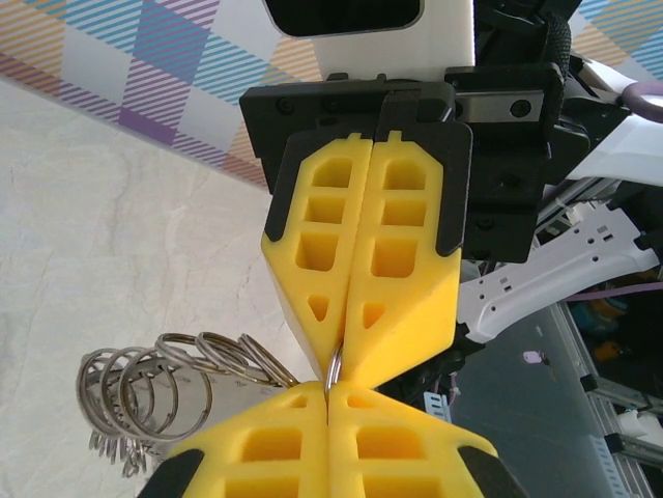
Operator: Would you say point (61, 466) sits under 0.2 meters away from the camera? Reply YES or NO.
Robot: NO.
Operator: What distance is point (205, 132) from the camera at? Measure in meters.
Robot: 0.670 meters.
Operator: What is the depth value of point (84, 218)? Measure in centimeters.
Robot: 47.6 centimeters.
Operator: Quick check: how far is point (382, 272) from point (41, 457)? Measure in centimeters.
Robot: 37.4 centimeters.
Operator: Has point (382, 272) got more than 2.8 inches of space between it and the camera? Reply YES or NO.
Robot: YES.
